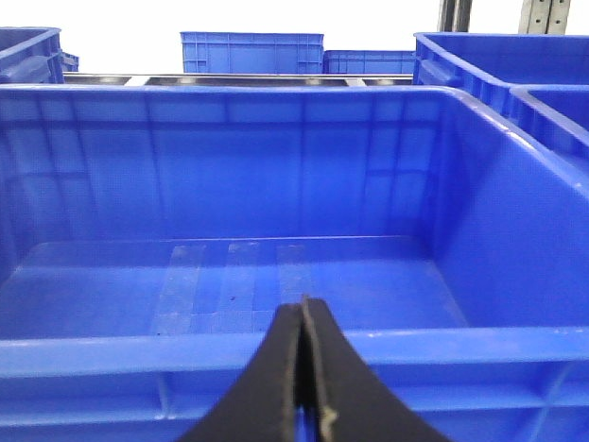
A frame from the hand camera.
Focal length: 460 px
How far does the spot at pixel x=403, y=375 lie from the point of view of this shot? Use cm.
Maybe 16.1 cm.
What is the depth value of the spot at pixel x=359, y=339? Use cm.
15.4 cm.
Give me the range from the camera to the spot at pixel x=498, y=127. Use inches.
13.5 in.
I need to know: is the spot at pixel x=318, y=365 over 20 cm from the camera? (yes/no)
No.
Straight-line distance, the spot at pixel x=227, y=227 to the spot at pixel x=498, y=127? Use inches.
About 10.7 in.
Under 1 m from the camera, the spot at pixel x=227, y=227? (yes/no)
Yes.
